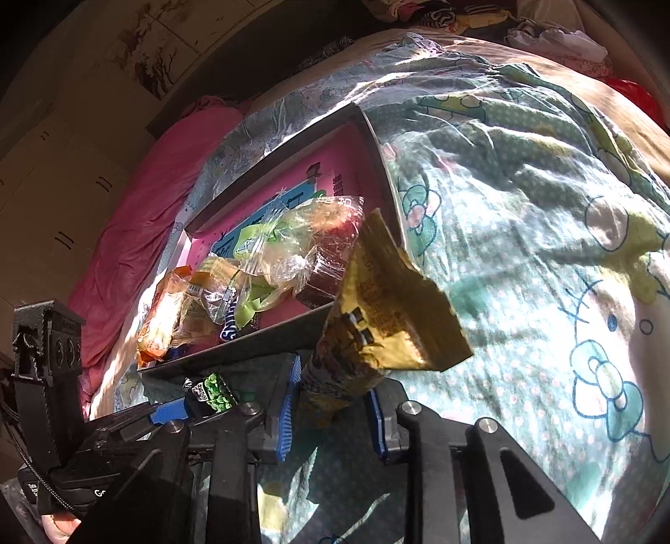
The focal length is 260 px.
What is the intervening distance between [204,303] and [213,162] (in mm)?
595

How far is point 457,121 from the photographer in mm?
150

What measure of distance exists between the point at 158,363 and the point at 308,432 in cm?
17.6

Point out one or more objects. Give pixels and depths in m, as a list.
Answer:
- yellow foil stick-shaped snack packet (385,317): 0.064 m
- cartoon-printed teal bedspread (523,250): 0.098 m
- pink quilt (138,234): 0.555 m

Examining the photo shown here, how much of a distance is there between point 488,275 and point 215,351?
0.157 metres

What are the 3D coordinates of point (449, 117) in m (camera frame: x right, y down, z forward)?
(0.096, -0.143, 0.157)

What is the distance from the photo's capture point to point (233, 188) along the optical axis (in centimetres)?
29.9

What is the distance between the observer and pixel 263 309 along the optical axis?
0.479 ft

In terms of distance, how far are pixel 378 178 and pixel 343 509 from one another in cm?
20.3

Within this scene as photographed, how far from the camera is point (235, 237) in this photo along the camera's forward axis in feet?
0.887

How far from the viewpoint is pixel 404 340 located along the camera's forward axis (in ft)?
0.204

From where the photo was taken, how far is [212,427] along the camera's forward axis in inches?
2.83

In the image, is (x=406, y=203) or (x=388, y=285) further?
(x=406, y=203)

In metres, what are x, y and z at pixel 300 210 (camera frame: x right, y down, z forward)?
(-0.017, -0.045, 0.134)

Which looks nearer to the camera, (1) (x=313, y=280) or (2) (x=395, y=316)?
(2) (x=395, y=316)

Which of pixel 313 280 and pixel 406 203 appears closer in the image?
pixel 313 280

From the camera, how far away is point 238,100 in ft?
4.774

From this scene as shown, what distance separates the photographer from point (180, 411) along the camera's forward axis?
165 mm
